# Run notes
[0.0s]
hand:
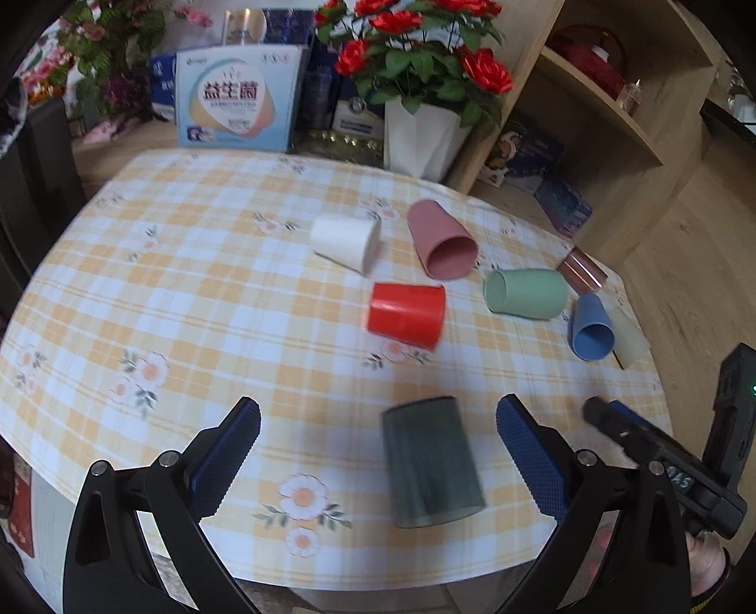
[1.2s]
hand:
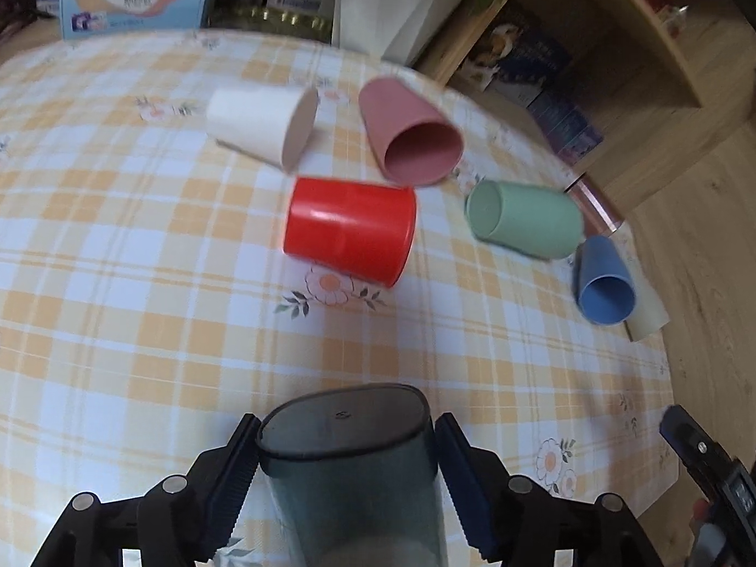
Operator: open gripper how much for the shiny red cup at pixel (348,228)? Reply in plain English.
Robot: Probably around 68 millimetres.
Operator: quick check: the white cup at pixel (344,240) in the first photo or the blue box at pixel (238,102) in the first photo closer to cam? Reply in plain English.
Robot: The white cup, I think.
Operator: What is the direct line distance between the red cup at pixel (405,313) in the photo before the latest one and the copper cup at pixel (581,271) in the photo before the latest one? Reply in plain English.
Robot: That's roughly 409 millimetres.
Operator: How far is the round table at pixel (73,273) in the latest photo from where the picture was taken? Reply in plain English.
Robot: The round table at pixel (73,273) in the latest photo sits about 153 millimetres away.
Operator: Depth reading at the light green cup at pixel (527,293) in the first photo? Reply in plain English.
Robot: Approximately 327 millimetres.
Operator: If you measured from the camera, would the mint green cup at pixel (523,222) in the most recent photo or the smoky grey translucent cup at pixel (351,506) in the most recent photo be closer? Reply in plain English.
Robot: I'd say the smoky grey translucent cup.
